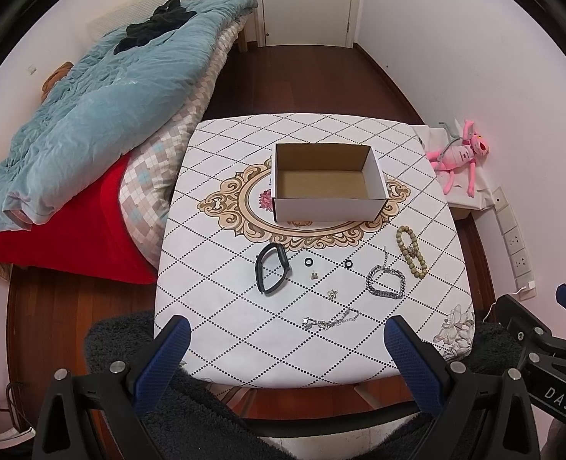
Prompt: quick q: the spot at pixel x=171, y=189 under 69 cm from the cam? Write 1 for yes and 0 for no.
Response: 1

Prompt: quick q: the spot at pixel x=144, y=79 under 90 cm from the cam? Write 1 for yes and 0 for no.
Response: 1

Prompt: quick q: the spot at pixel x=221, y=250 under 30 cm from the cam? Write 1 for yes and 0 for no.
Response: 0

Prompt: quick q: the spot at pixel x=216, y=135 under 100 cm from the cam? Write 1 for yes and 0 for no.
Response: 1

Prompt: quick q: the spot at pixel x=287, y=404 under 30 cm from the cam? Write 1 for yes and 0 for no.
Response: 0

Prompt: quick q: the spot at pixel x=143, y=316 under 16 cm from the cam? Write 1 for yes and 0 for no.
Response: 0

